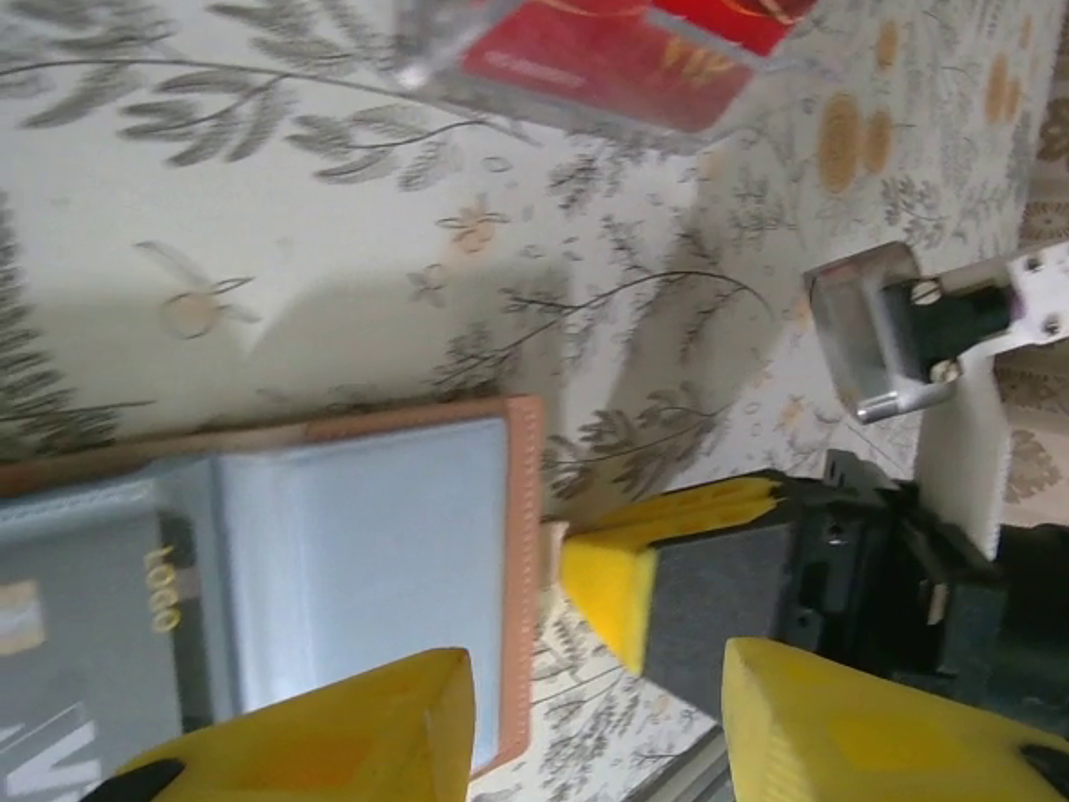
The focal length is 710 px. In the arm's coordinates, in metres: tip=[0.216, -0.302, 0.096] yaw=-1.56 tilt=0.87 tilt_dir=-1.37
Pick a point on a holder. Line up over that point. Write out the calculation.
Holder: pixel (346, 547)
Going straight down, the gripper lands at: (332, 532)
Gap right in the image ≈ 0.002 m
Gap up in the image ≈ -0.004 m
Image right, in the arm's axes = (cos(yaw), sin(yaw)) = (cos(-1.56), sin(-1.56)) = (0.011, -1.000)
Image up, in the arm's axes = (-sin(yaw), cos(yaw)) = (1.000, 0.011)
Move = gap right × image right + gap up × image up = 0.002 × (0.011, -1.000) + (-0.004) × (1.000, 0.011) = (-0.004, -0.002) m
New position = tip + move = (0.216, -0.302) + (-0.004, -0.002) = (0.212, -0.304) m
Distance to move = √((-0.004)² + (-0.002)²) = 0.004 m
Already lined up (within 0.02 m)? 0.004 < 0.02, so yes
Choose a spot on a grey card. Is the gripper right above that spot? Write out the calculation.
Grey card: pixel (91, 692)
Going straight down, the gripper lands at: (332, 532)
Gap right in the image ≈ -0.043 m
Gap up in the image ≈ -0.013 m
Image right, in the arm's axes = (cos(yaw), sin(yaw)) = (cos(-1.56), sin(-1.56)) = (0.011, -1.000)
Image up, in the arm's axes = (-sin(yaw), cos(yaw)) = (1.000, 0.011)
Move = gap right × image right + gap up × image up = -0.043 × (0.011, -1.000) + (-0.013) × (1.000, 0.011) = (-0.013, 0.043) m
New position = tip + move = (0.216, -0.302) + (-0.013, 0.043) = (0.203, -0.259) m
Distance to move = √((-0.013)² + 0.043²) = 0.045 m
Lined up (within 0.02 m)? 0.045 ≥ 0.02, so no
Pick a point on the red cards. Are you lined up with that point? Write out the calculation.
Red cards: pixel (616, 38)
Going straight down, the gripper lands at: (332, 532)
Gap right in the image ≈ 0.068 m
Gap up in the image ≈ 0.092 m
Image right, in the arm's axes = (cos(yaw), sin(yaw)) = (cos(-1.56), sin(-1.56)) = (0.011, -1.000)
Image up, in the arm's axes = (-sin(yaw), cos(yaw)) = (1.000, 0.011)
Move = gap right × image right + gap up × image up = 0.068 × (0.011, -1.000) + 0.092 × (1.000, 0.011) = (0.093, -0.067) m
New position = tip + move = (0.216, -0.302) + (0.093, -0.067) = (0.309, -0.369) m
Distance to move = √(0.093² + (-0.067)²) = 0.115 m
Lined up (within 0.02 m)? 0.115 ≥ 0.02, so no
